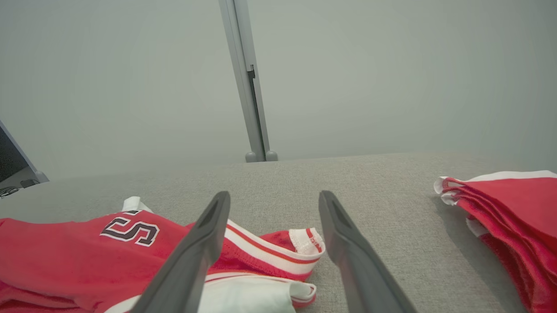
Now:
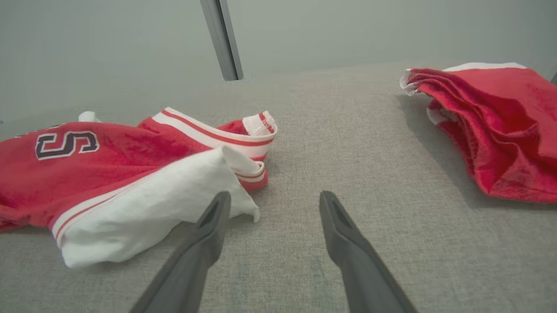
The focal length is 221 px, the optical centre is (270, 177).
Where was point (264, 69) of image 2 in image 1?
[288, 143]
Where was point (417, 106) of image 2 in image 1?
[454, 212]
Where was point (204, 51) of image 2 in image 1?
[236, 126]
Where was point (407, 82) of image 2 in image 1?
[442, 189]
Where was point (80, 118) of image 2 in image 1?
[127, 201]
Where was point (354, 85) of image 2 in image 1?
[385, 180]
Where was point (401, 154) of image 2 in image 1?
[448, 273]
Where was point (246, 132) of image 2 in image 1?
[294, 247]
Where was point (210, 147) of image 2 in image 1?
[258, 261]
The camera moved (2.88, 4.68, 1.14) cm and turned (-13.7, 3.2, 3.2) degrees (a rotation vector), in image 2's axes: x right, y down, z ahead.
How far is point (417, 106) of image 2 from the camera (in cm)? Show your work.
In image 1: (454, 212)
Lens distortion: too large to triangulate
Depth by eye: about 24.0 cm
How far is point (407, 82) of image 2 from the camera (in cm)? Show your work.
In image 1: (442, 189)
Lens distortion: small
With the camera's turn undone = (442, 189) rotated by (13.7, -3.2, -3.2) degrees = (425, 127)
Disparity in y = 127 - 82 = 45 px
Pixels from centre = 127 - 177 = -50 px
Depth = (focal length * move down - pixels from centre * move ahead) / disparity = (221 * 4.68 - (-50) * 1.14) / 45 = (1034.28 - (-57)) / 45 = 1091.28 / 45 = 24.3 cm
